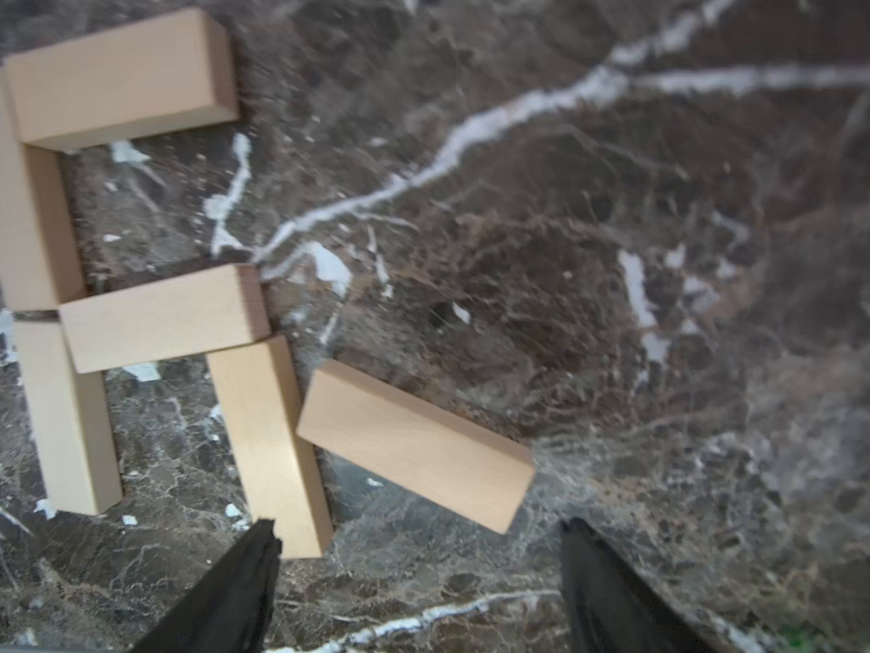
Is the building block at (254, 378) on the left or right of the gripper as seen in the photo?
Left.
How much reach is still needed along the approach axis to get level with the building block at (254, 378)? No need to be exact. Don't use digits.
Six centimetres.
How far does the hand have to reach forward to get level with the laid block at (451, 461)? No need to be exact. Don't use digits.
Four centimetres.
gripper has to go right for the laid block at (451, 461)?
Yes.
